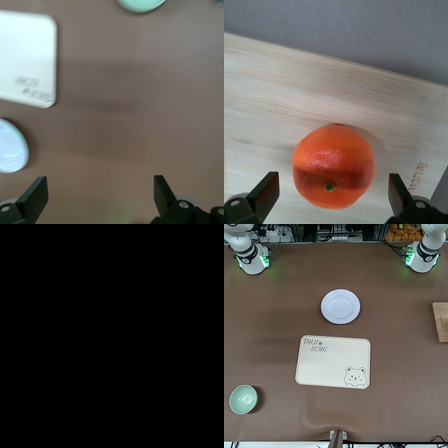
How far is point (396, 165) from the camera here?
203mm

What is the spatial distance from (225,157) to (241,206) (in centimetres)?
13.2

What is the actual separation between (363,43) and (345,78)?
1.47 inches

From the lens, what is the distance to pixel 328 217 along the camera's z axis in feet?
0.776

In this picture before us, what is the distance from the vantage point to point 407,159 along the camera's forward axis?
198mm

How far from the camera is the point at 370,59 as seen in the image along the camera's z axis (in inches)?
7.03

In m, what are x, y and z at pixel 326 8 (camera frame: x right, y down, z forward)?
(-0.008, -0.093, 0.168)

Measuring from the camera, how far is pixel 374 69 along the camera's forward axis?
173 millimetres

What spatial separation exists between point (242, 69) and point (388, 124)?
0.501 feet

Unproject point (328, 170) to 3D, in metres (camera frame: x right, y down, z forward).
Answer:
(-0.006, 0.047, 0.150)

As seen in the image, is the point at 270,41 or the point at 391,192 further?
the point at 270,41

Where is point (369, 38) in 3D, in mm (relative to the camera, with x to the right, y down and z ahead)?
(32, -69, 173)

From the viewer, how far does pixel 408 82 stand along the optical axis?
17.2 cm

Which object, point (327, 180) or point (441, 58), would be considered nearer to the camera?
point (327, 180)

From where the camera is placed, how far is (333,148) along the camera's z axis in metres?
0.152

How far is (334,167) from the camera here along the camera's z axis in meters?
0.149

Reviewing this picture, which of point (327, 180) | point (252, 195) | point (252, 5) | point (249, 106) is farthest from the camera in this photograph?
point (249, 106)

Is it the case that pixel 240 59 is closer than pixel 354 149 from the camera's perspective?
No

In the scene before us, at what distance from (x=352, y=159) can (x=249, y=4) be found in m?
0.166

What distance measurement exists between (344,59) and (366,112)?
5.6cm

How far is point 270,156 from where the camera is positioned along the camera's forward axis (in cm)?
21.2

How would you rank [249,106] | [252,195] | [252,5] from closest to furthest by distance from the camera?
[252,195]
[252,5]
[249,106]

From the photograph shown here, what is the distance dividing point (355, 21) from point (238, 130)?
0.163 meters
